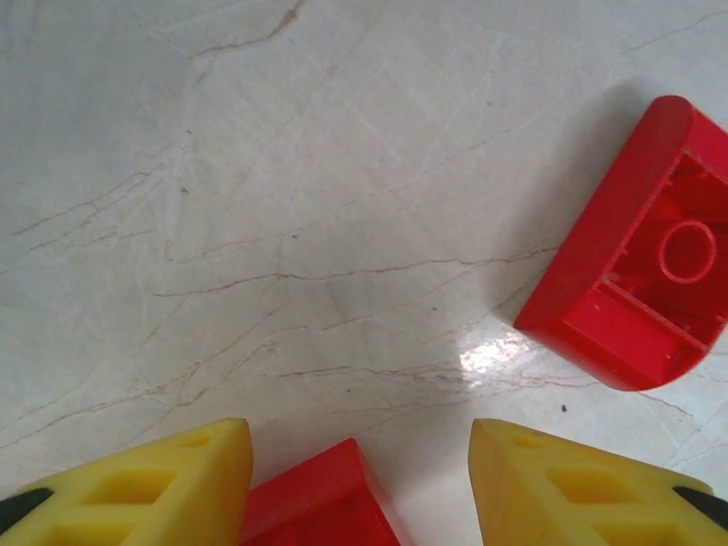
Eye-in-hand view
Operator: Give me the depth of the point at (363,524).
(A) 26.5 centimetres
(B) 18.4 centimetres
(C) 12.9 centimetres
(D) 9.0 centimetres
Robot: D
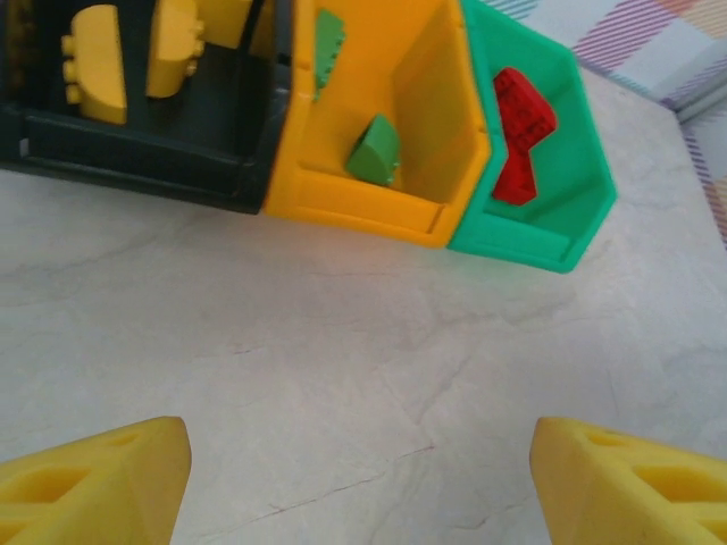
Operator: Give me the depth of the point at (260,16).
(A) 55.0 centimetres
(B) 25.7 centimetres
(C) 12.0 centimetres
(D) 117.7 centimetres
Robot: B
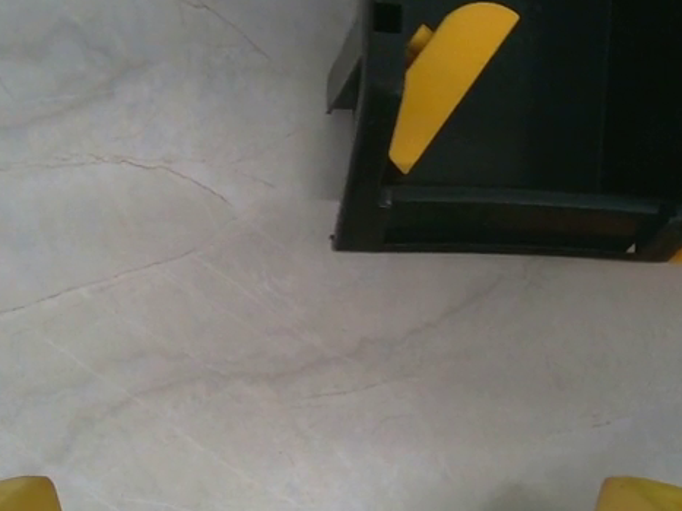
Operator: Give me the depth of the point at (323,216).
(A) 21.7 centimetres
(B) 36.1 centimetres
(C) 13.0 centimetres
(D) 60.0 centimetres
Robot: A
